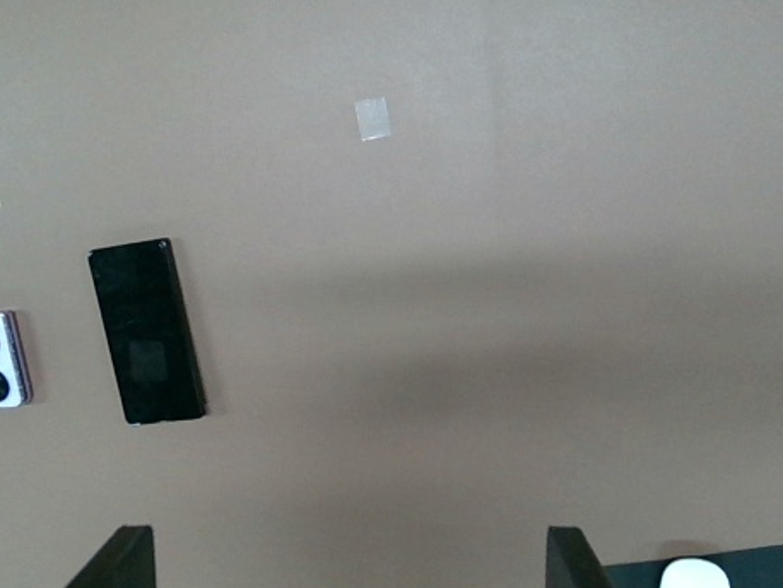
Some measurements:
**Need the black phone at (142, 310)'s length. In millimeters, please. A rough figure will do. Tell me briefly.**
My estimate is 154 mm.

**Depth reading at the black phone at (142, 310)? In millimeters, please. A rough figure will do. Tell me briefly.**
It's roughly 558 mm from the lens.

